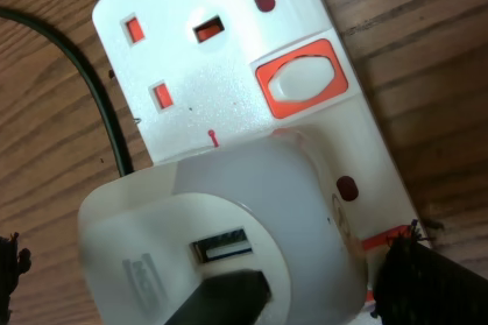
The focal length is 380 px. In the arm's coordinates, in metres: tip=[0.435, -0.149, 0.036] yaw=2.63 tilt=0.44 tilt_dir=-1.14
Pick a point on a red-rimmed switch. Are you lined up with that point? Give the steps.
Red-rimmed switch: pixel (301, 80)
Where the gripper would land: (201, 255)
Error right in the image ~ 0.019 m
Error up in the image ~ 0.043 m
Image right, in the arm's axes = (cos(yaw), sin(yaw)) = (cos(2.63), sin(2.63)) = (-0.872, 0.490)
Image up, in the arm's axes = (-sin(yaw), cos(yaw)) = (-0.490, -0.872)
Move = error right * image right + error up * image up = 0.019 * (-0.872, 0.490) + 0.043 * (-0.490, -0.872) = (-0.038, -0.028) m
Target = tip + move = (0.435, -0.149) + (-0.038, -0.028) = (0.397, -0.177) m
Distance to move = sqrt((-0.038)**2 + (-0.028)**2) = 0.047 m
Lined up (within 0.02 m)? 0.047 >= 0.02, so no
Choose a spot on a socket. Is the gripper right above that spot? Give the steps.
Socket: pixel (206, 61)
Where the gripper would land: (201, 255)
Error right in the image ~ -0.006 m
Error up in the image ~ 0.048 m
Image right, in the arm's axes = (cos(yaw), sin(yaw)) = (cos(2.63), sin(2.63)) = (-0.872, 0.490)
Image up, in the arm's axes = (-sin(yaw), cos(yaw)) = (-0.490, -0.872)
Move = error right * image right + error up * image up = -0.006 * (-0.872, 0.490) + 0.048 * (-0.490, -0.872) = (-0.018, -0.045) m
Target = tip + move = (0.435, -0.149) + (-0.018, -0.045) = (0.417, -0.194) m
Distance to move = sqrt((-0.018)**2 + (-0.045)**2) = 0.048 m
Lined up (within 0.02 m)? 0.048 >= 0.02, so no
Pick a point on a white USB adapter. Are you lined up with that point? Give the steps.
White USB adapter: pixel (218, 230)
Where the gripper would land: (201, 255)
Error right in the image ~ 0.009 m
Error up in the image ~ 0.015 m
Image right, in the arm's axes = (cos(yaw), sin(yaw)) = (cos(2.63), sin(2.63)) = (-0.872, 0.490)
Image up, in the arm's axes = (-sin(yaw), cos(yaw)) = (-0.490, -0.872)
Move = error right * image right + error up * image up = 0.009 * (-0.872, 0.490) + 0.015 * (-0.490, -0.872) = (-0.015, -0.009) m
Target = tip + move = (0.435, -0.149) + (-0.015, -0.009) = (0.420, -0.158) m
Distance to move = sqrt((-0.015)**2 + (-0.009)**2) = 0.017 m
Lined up (within 0.02 m)? 0.017 < 0.02, so yes
